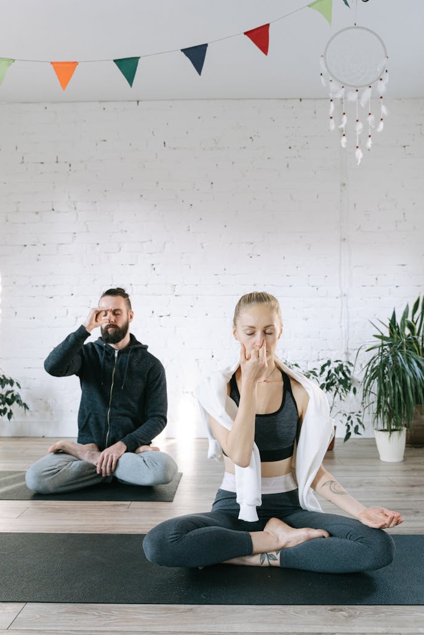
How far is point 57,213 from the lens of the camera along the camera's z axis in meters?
4.78

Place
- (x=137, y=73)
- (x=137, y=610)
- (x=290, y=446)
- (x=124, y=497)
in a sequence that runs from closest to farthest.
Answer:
(x=137, y=610), (x=290, y=446), (x=124, y=497), (x=137, y=73)

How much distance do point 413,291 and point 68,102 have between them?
3110 millimetres

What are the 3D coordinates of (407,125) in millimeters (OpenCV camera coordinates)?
(1527, -1503, 4713)

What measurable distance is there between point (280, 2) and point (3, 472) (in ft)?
9.90

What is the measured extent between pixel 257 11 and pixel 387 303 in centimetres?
235

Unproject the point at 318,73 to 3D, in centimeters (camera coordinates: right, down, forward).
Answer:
(76, -173, 428)

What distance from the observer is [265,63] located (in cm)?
413

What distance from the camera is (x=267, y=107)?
476cm

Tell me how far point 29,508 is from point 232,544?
46.6 inches

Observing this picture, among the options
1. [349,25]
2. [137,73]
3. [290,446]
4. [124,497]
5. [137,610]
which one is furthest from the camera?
[137,73]

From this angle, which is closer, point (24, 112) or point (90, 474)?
point (90, 474)

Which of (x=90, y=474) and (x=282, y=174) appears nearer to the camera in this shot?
(x=90, y=474)

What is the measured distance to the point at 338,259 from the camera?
4.70m

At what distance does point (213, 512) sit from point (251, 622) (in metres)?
0.49

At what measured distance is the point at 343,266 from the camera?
15.4ft

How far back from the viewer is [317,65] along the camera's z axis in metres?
4.14

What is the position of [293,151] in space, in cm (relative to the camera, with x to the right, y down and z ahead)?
(64, -131, 474)

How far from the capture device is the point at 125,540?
2.19 meters

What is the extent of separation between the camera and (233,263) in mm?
4723

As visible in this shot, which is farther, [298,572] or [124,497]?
[124,497]

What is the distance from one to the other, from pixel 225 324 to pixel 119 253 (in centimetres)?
100

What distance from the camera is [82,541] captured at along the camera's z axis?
7.17ft
